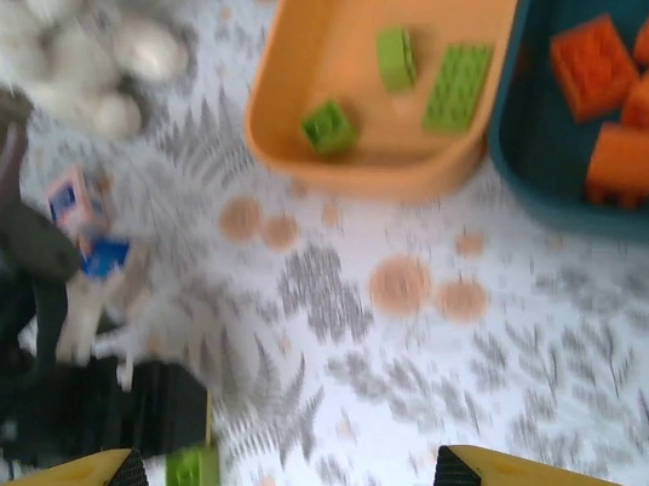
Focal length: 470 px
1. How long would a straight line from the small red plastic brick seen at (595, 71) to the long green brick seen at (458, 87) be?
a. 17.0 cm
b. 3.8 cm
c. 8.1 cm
c.
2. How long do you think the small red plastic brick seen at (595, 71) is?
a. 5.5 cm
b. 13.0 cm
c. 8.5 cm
a.
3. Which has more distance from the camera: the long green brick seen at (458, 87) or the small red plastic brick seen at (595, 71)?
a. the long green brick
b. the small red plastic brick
a.
